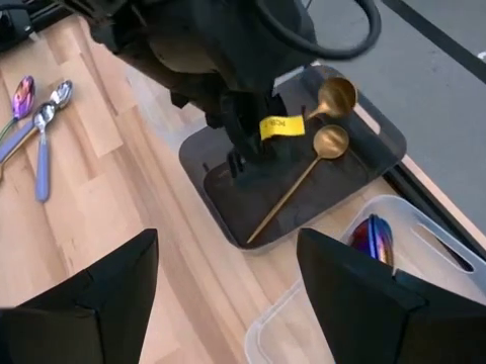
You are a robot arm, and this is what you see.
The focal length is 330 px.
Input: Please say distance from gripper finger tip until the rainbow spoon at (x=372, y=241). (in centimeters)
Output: 25.9 centimeters
